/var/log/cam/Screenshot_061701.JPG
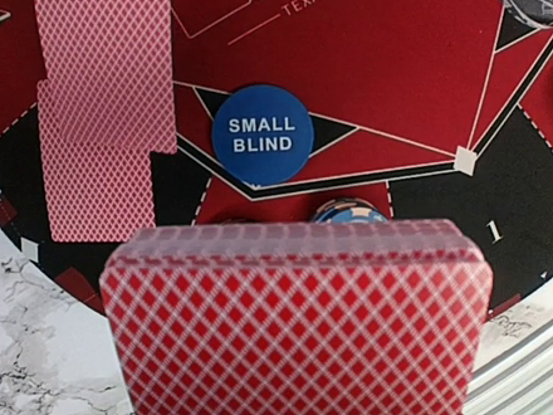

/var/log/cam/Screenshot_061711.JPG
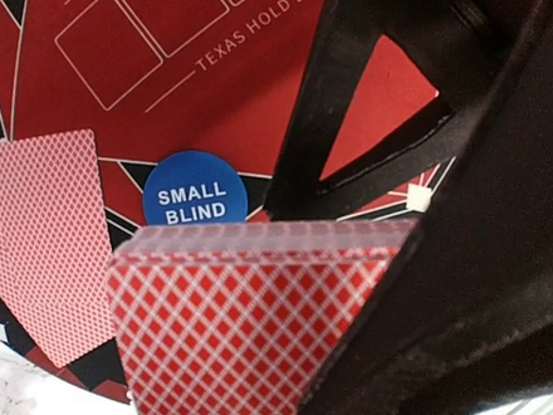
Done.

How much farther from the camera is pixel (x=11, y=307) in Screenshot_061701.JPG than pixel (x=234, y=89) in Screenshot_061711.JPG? 4.6 cm
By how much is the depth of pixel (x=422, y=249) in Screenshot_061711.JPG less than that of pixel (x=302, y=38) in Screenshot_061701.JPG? 14.8 cm
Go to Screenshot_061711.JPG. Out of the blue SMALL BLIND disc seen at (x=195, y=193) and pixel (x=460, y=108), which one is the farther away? the blue SMALL BLIND disc seen at (x=195, y=193)
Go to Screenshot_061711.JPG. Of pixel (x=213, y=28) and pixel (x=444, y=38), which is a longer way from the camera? pixel (x=213, y=28)
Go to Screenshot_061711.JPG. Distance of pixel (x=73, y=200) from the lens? 19.2 cm
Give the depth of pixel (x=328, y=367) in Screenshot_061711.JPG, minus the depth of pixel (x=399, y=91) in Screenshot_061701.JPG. -13.9 cm
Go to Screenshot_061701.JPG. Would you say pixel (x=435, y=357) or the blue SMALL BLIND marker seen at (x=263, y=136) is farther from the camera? the blue SMALL BLIND marker seen at (x=263, y=136)
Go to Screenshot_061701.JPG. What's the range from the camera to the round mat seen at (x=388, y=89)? 19.9 cm
